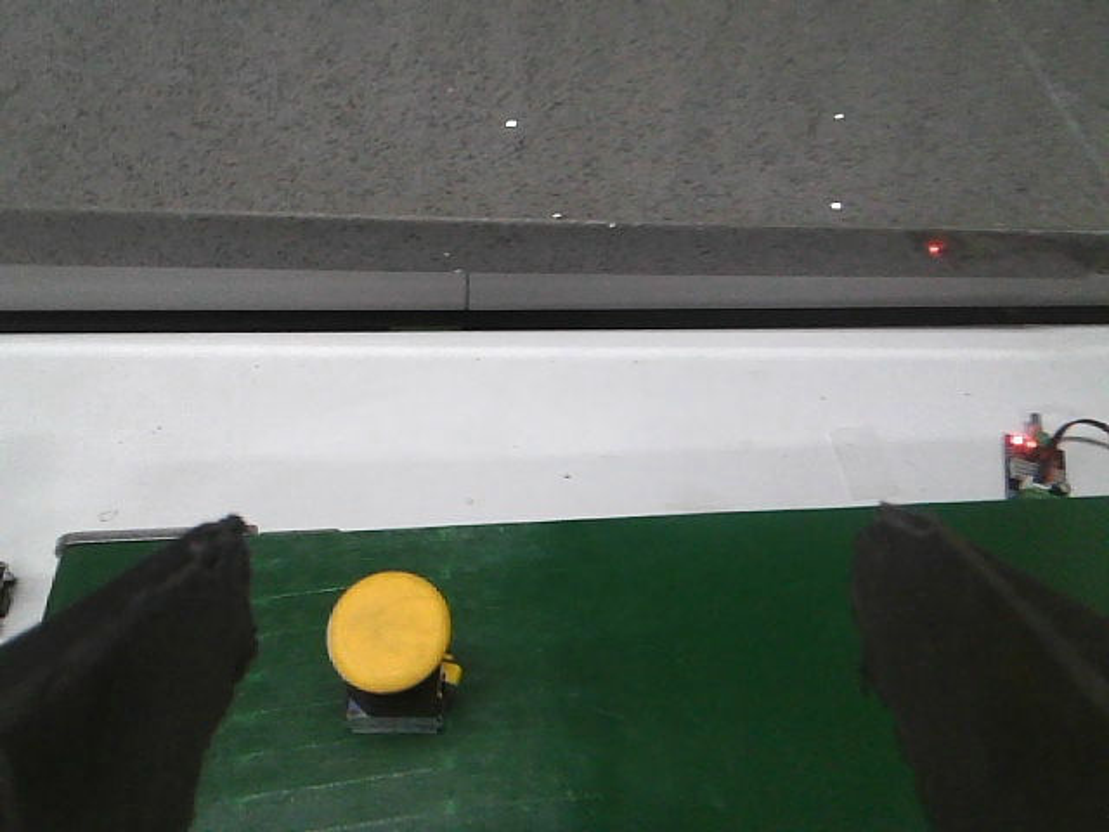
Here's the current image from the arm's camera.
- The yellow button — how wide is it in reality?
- 3.6 cm
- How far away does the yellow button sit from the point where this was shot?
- 25.6 cm
